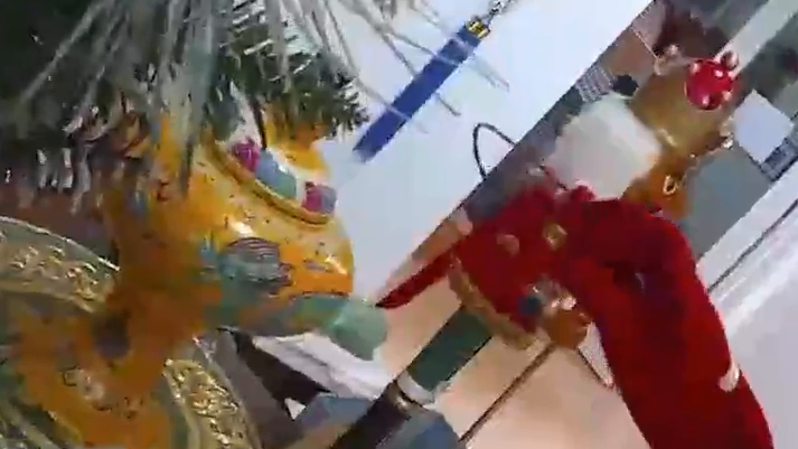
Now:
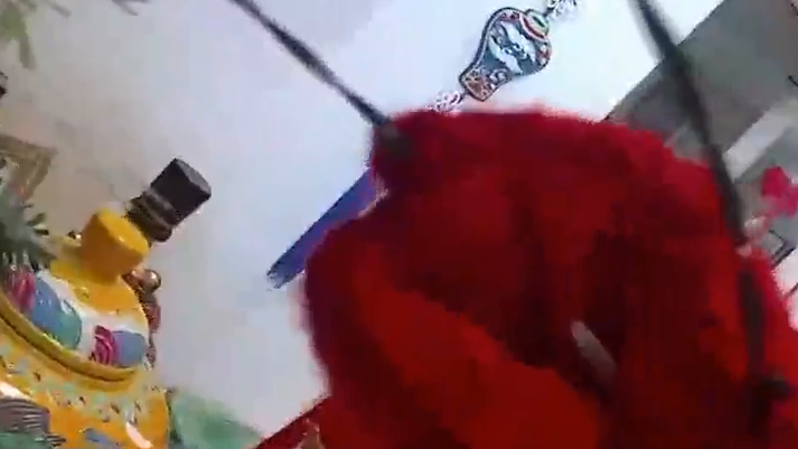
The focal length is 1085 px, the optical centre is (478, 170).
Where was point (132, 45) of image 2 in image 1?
out of view
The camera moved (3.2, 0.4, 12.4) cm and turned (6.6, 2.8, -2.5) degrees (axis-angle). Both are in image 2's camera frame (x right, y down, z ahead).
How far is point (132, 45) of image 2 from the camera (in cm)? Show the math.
In image 1: out of view, so can't triangulate
Estimated depth ≈ 170.0 cm
